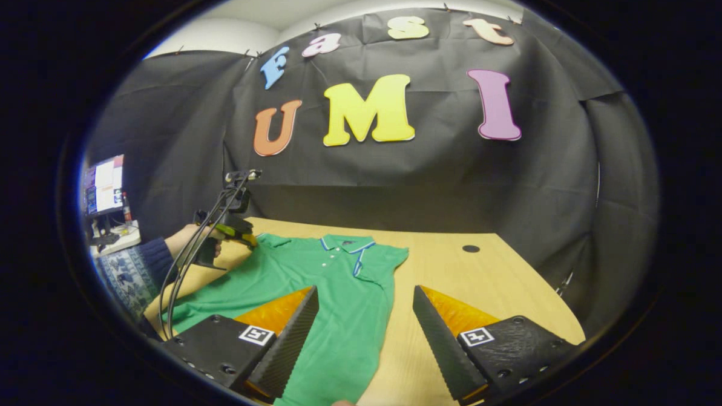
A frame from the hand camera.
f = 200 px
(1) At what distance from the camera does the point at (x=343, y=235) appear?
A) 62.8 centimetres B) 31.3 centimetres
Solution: A
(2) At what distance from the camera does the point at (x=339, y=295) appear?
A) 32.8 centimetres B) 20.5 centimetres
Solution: A
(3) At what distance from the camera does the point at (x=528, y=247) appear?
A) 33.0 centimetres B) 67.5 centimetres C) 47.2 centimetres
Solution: C
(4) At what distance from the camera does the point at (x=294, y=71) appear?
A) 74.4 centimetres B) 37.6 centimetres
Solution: A
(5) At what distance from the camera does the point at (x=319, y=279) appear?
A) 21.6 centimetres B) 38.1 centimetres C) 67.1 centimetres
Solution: B
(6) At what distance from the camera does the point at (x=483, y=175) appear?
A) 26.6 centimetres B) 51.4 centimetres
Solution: B
